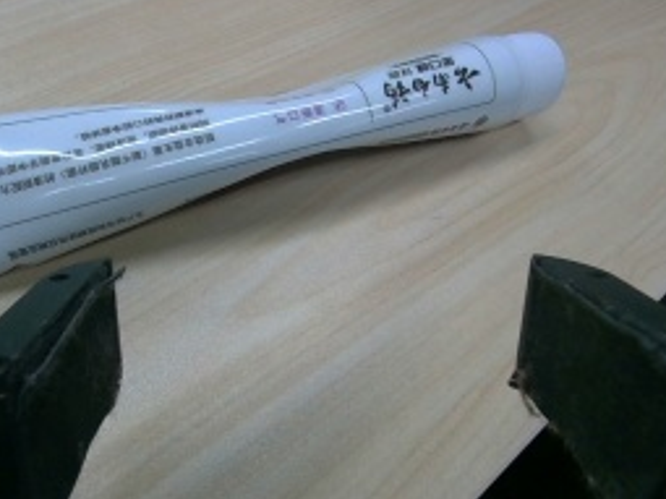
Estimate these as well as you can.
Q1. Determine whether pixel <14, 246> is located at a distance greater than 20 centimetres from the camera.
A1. no

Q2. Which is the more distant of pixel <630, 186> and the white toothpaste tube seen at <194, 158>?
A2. Looks like pixel <630, 186>.

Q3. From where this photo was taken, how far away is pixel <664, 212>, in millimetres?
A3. The camera is 197 millimetres from pixel <664, 212>.

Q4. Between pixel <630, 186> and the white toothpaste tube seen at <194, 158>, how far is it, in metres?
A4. Somewhere around 0.148 metres.

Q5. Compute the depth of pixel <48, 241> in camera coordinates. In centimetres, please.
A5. Maybe 13.1 centimetres.

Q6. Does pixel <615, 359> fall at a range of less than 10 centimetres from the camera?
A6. yes

